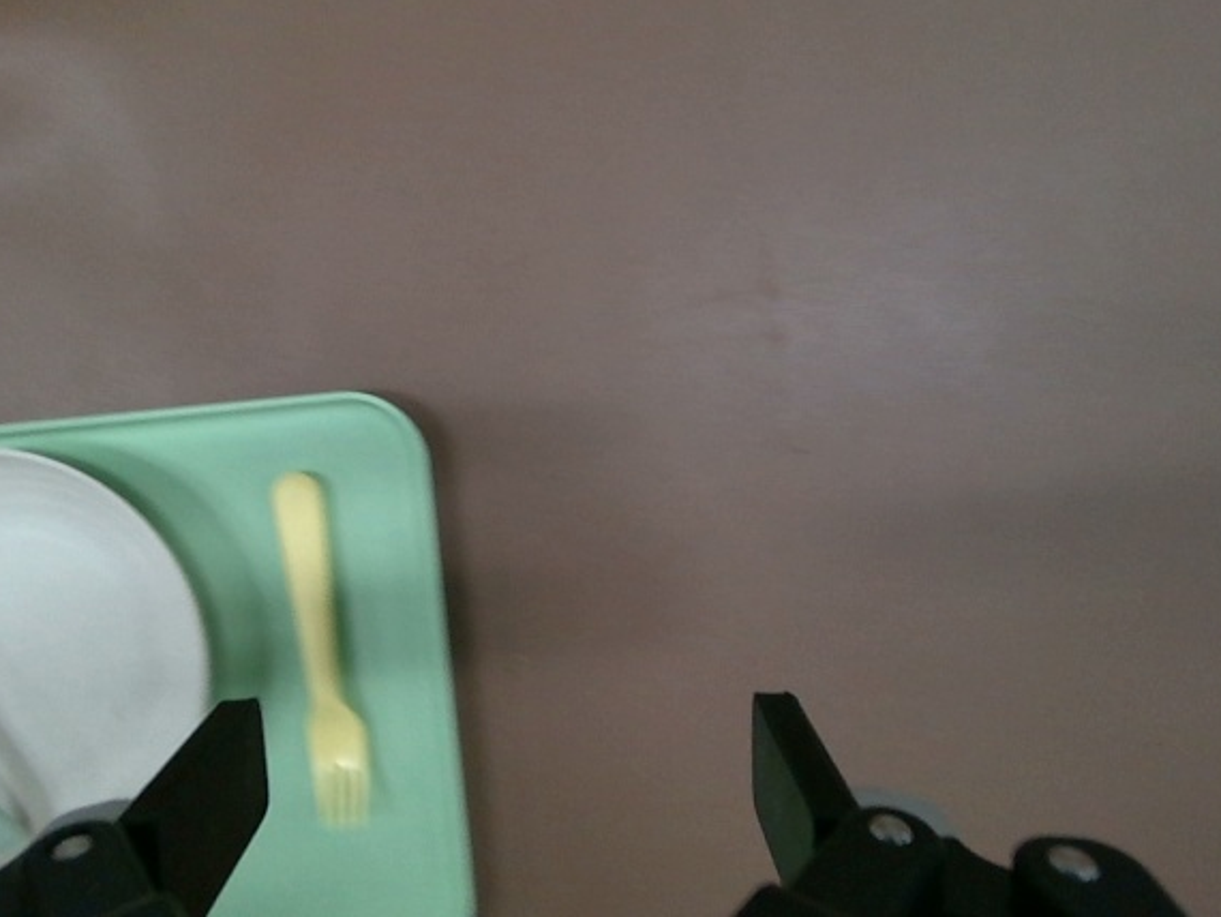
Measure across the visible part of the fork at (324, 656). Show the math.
Real span ≈ 16.4 cm
Edge pixels: (297, 471), (350, 825)
Span in pixels = √((350 − 297)² + (825 − 471)²) = 358 px
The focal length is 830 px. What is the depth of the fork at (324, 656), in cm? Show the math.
Distance from the camera = focal length × real span ÷ span in pixels = 830 × 16.4 ÷ 358 = 38.0 cm
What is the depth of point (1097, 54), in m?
0.35
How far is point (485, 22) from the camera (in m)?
0.37
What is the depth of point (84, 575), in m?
0.38
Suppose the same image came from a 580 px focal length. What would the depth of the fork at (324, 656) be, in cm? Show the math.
Distance from the camera = focal length × real span ÷ span in pixels = 580 × 16.4 ÷ 358 = 26.6 cm
